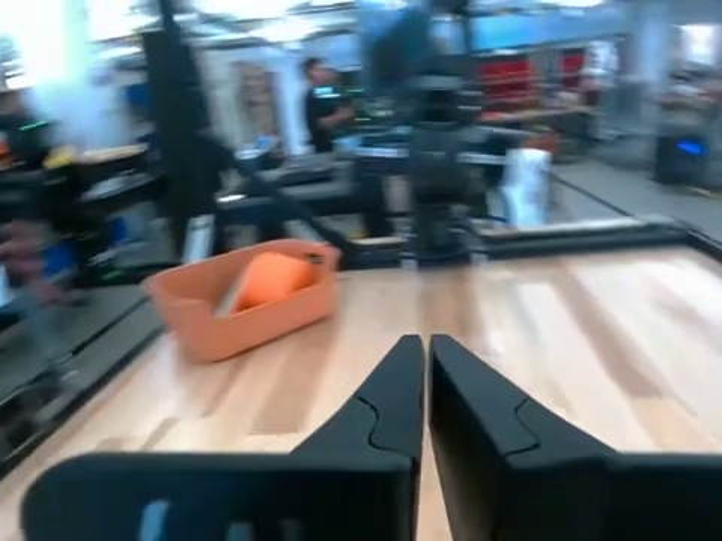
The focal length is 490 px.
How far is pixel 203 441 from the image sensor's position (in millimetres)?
404

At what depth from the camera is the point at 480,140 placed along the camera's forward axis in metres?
0.572

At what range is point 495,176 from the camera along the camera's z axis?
0.587m

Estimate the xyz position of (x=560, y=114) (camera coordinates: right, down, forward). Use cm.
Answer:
(199.1, -155.2, 479.0)

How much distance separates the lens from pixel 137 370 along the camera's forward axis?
1.766 ft

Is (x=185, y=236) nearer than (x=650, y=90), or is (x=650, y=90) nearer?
(x=185, y=236)

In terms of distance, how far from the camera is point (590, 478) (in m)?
0.038

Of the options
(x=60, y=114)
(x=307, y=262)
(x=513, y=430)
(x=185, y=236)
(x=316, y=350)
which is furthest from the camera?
(x=60, y=114)

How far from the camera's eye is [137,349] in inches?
23.24

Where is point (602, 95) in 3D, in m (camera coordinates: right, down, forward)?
(2.310, -1.675, 4.566)

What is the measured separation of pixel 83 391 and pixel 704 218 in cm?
410.4

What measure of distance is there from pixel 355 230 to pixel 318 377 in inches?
29.50

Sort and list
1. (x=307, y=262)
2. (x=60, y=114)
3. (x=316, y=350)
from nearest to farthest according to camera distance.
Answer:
1. (x=316, y=350)
2. (x=307, y=262)
3. (x=60, y=114)

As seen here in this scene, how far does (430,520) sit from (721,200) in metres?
4.625

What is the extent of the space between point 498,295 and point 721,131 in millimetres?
4922

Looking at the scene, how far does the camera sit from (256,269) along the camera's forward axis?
23.94 inches

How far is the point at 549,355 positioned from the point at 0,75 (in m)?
4.048

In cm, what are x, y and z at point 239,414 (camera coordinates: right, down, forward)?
(-10.7, 12.8, 43.6)

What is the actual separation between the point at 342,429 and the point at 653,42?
5396 mm

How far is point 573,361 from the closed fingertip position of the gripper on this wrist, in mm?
394

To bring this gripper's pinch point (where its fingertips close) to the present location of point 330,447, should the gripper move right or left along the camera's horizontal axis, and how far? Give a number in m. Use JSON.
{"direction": "left", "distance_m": 0.018}

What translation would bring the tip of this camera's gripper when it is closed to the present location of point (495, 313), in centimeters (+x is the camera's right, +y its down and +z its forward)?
(14.5, 3.1, 46.2)

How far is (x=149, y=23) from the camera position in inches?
28.23

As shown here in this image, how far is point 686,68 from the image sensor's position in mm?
4230

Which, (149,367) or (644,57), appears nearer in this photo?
(149,367)

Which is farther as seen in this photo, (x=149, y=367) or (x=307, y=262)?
(x=307, y=262)

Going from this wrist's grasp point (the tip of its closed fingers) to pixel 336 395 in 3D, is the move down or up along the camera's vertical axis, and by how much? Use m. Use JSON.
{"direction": "down", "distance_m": 0.095}
